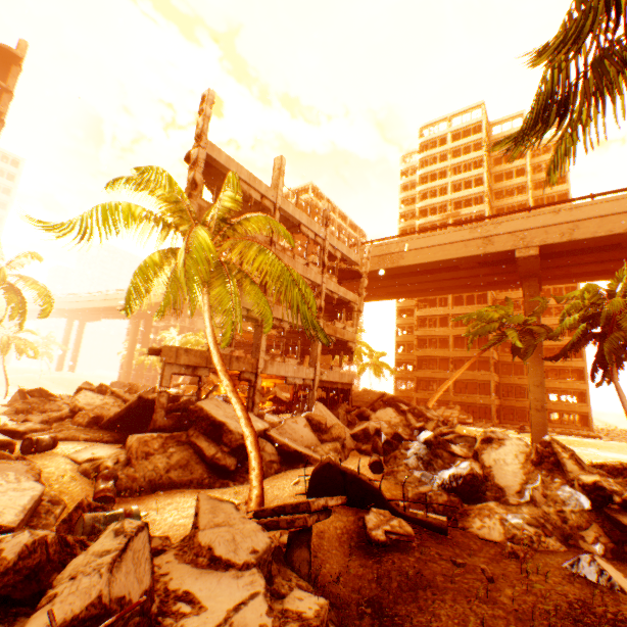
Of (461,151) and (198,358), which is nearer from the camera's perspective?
(198,358)

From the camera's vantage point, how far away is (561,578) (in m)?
6.47

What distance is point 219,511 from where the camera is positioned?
5716 mm

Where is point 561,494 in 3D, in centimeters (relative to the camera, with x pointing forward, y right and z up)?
(907, 682, -500)

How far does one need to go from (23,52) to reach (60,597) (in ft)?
156

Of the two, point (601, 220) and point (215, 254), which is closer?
point (215, 254)

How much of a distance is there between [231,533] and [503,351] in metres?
59.8

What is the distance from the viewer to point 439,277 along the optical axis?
3613 centimetres

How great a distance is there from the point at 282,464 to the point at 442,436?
925cm

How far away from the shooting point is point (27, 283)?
20494 millimetres

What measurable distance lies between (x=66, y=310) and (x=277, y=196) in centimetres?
8288

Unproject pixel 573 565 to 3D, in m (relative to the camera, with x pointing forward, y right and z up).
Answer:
(6.81, 5.39, -5.22)

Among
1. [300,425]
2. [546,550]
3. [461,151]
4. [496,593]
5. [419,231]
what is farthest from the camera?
[461,151]

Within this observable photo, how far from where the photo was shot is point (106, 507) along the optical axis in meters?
6.19

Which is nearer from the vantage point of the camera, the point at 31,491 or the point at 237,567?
the point at 237,567

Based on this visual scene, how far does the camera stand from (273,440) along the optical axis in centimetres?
1192

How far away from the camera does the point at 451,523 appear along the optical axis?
29.4 ft

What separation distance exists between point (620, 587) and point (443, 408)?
127 ft

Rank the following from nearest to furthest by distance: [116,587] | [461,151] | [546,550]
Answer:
[116,587]
[546,550]
[461,151]

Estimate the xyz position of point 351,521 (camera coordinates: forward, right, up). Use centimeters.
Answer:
(785, 92, -502)

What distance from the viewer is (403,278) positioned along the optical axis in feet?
122

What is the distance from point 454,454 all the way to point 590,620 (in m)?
6.91

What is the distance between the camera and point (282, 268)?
8034mm
